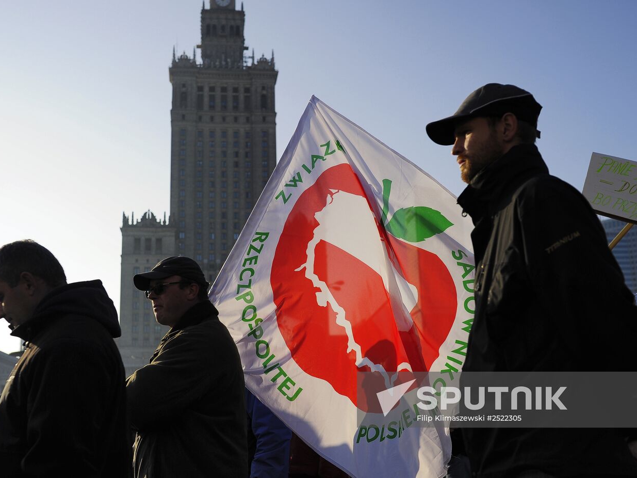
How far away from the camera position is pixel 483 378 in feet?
7.52

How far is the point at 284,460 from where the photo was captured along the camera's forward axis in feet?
19.2

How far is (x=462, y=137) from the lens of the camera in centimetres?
268

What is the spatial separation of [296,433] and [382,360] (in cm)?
74

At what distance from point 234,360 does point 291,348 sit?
1.25m

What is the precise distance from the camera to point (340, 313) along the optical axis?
5.42m

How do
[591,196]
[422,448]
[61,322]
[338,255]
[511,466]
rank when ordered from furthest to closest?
[591,196]
[338,255]
[422,448]
[61,322]
[511,466]

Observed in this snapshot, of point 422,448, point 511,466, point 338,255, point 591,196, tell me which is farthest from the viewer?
point 591,196

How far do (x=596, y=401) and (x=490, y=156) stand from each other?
2.87 feet

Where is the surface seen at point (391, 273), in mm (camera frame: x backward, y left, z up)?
(-5407, -507, -243)

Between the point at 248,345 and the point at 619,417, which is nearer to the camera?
the point at 619,417

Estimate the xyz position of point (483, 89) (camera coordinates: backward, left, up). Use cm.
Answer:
(-265, -56, 51)

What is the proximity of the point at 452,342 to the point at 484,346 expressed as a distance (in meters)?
2.86

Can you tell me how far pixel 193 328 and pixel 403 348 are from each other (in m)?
1.61

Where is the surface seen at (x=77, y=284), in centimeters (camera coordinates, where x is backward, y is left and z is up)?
(-335, 103, -20)

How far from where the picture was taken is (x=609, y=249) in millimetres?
2192

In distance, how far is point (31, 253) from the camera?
3.42 m

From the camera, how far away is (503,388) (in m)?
2.23

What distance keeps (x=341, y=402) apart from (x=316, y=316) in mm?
632

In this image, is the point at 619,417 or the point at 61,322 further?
the point at 61,322

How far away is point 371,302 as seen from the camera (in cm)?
540

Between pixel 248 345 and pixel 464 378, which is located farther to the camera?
pixel 248 345

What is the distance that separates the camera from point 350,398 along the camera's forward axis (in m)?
5.11
